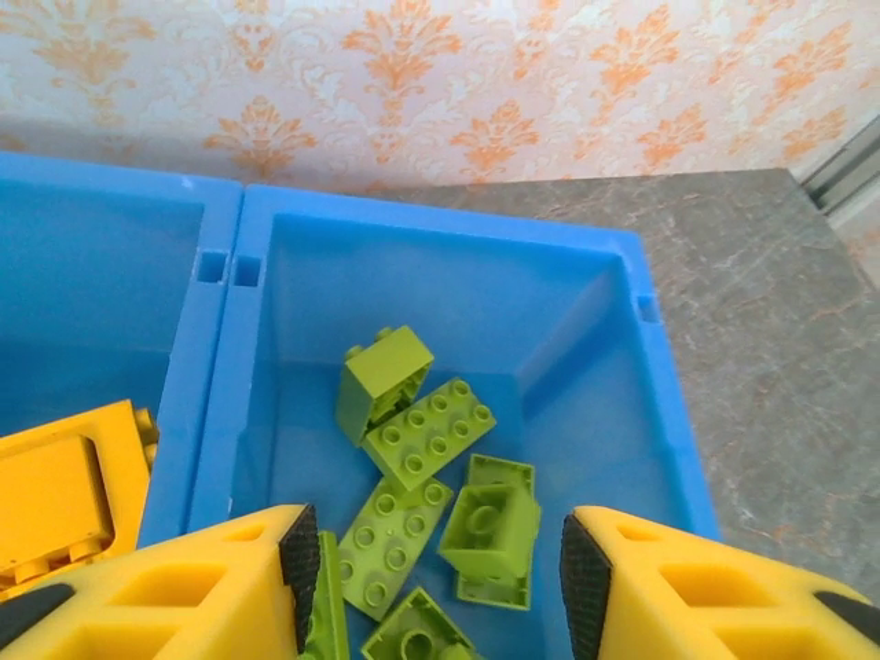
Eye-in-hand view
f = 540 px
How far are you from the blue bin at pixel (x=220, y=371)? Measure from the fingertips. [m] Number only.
0.087
